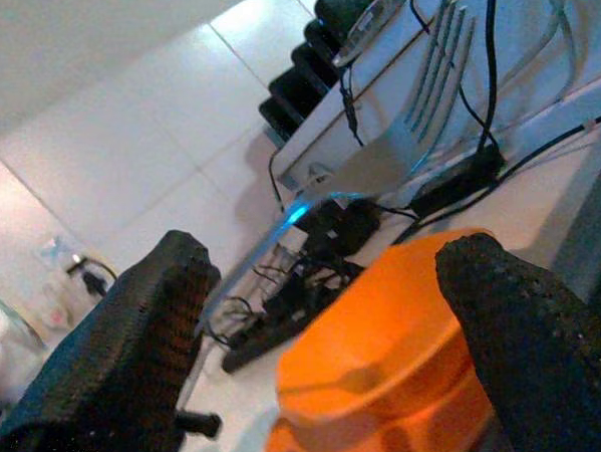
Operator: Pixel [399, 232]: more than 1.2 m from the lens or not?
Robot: Nope.
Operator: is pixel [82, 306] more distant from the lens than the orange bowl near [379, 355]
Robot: Yep.
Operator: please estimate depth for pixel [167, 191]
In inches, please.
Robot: Around 33.8 in.
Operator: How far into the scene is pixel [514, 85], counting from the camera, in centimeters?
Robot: Somewhere near 45.2 cm.
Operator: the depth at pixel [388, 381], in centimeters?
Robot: Close to 21.5 cm.
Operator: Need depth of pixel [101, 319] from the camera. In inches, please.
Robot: It's 2.5 in away.
